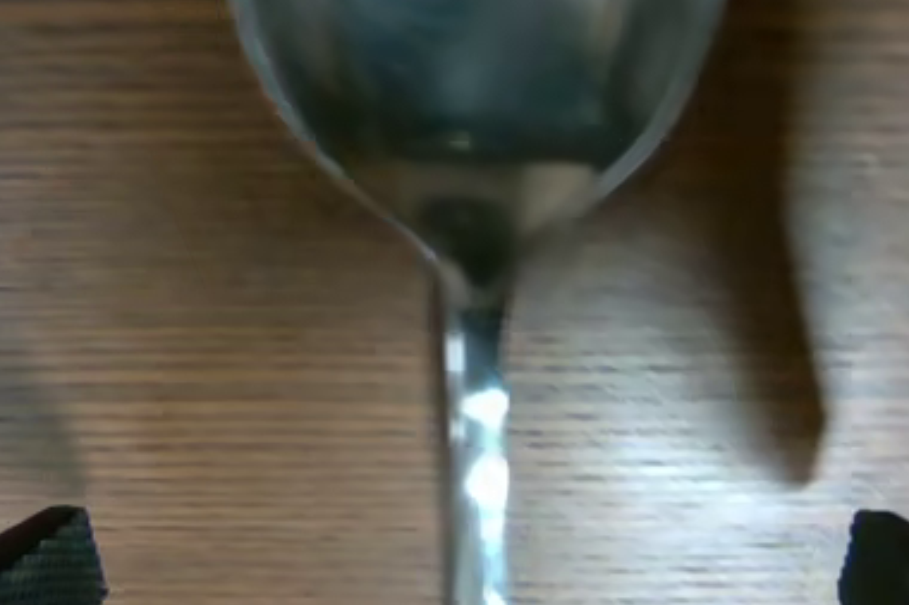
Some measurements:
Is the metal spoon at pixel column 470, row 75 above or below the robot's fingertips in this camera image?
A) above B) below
A) above
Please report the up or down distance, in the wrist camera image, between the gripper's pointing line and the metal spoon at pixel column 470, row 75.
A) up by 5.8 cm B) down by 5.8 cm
A) up by 5.8 cm
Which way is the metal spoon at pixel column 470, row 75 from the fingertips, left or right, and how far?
Right by 0.1 cm
